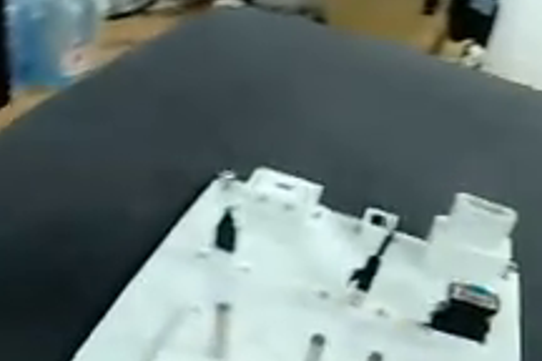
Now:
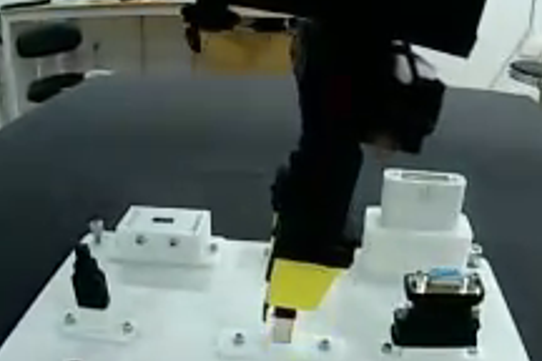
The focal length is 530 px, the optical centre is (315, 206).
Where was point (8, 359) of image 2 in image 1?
[152, 275]
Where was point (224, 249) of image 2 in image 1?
[325, 218]
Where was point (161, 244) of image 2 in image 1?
[279, 206]
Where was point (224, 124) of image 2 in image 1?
[338, 88]
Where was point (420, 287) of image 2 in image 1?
[456, 293]
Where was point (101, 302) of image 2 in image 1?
[228, 245]
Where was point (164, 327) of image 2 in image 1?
[273, 273]
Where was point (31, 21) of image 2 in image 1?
out of view
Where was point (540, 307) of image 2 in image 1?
out of view
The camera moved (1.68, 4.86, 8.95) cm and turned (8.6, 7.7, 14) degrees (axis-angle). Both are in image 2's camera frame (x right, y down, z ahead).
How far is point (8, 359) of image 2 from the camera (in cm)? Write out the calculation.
In image 1: (152, 275)
Lens distortion: too large to triangulate
Depth ≈ 21.1 cm
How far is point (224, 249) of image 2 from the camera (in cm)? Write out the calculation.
In image 1: (325, 218)
Lens distortion: small
Without the rotation = (325, 218) rotated by (-8.6, -7.7, -14) degrees = (266, 304)
Disparity in y = 304 - 249 = 55 px
Pixels from centre = 304 - 206 = 98 px
Depth = (focal length × move down - pixels from centre × move ahead) / disparity = (530 × 4.86 - 98 × 8.95) / 55 = (2575.8 - 877.1) / 55 = 1698.7 / 55 = 30.9 cm
